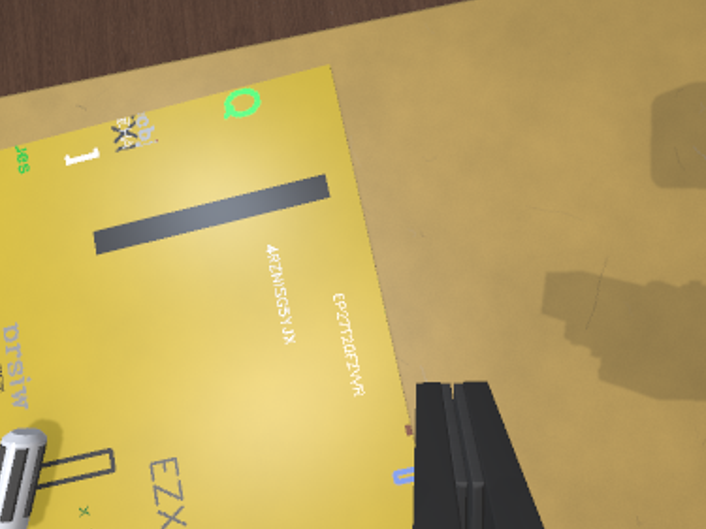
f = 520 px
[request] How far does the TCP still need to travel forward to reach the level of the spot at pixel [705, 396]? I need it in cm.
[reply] 9.9 cm
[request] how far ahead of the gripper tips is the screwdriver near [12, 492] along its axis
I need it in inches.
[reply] 3.5 in
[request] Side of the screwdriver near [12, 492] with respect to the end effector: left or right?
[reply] left
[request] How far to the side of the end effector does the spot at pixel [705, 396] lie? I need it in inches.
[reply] right by 4.9 in
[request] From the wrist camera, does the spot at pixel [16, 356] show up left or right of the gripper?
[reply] left
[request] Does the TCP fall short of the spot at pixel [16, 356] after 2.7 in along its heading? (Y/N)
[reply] Y
